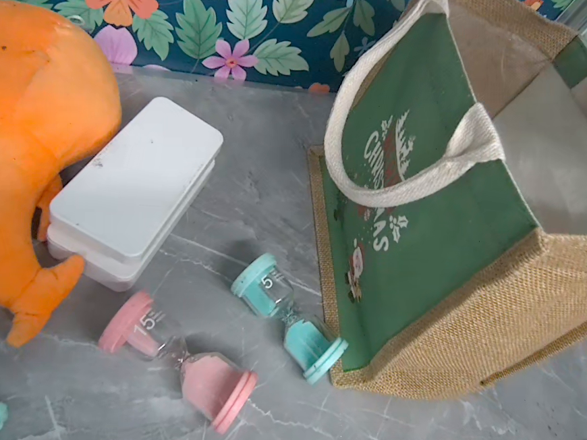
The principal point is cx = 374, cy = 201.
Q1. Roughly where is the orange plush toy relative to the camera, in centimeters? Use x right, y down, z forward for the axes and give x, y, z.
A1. (-22.0, -8.2, 29.3)

